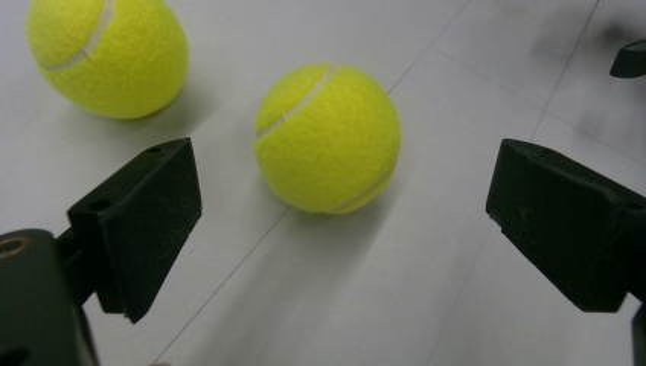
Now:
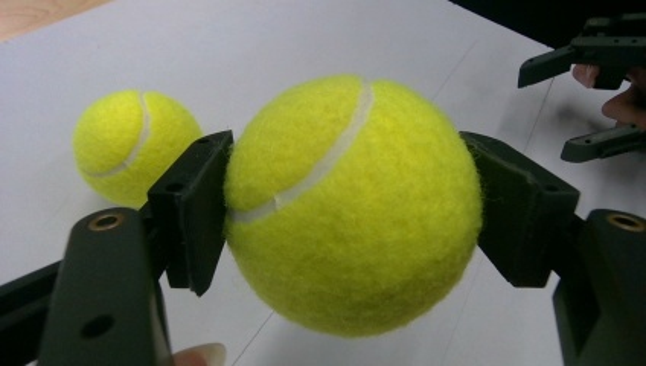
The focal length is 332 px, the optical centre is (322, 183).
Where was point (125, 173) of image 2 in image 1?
[86, 63]
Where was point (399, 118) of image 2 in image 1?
moved
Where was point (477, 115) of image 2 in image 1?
[507, 34]
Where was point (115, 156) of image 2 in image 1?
[71, 40]
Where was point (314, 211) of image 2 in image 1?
moved
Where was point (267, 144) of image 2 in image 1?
moved
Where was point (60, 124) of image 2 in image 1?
hidden
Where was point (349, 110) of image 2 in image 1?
moved
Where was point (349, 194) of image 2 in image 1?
moved
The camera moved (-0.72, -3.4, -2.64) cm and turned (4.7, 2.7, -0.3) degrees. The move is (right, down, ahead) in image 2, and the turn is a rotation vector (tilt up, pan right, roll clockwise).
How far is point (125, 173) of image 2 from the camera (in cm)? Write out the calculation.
In image 1: (86, 63)
Lens distortion: small
Corrected for the turn = (86, 63) rotated by (-4.7, -2.7, 0.3) degrees = (69, 88)
Parallax in y = 88 − 173 = -85 px
Pixels from centre = 88 − 183 = -95 px
Depth = (focal length × move down − pixels from centre × move ahead) / parallax = (332 × (-3.4) − (-95) × (-2.64)) / (-85) = (-1128.8 − 250.8) / (-85) = -1379.6 / (-85) = 16.2 cm
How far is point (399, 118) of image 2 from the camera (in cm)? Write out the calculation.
In image 1: it moved, so can't triangulate
Depth by eye ≈ 7.8 cm
